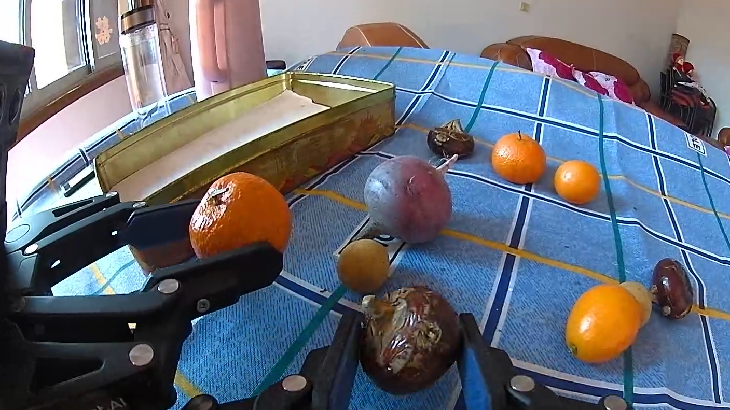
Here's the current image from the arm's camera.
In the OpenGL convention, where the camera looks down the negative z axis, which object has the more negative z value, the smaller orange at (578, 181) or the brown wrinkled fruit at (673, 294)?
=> The smaller orange.
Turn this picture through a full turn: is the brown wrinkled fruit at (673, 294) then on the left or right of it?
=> Right.
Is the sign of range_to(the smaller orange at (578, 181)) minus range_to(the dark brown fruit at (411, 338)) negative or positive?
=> Positive.
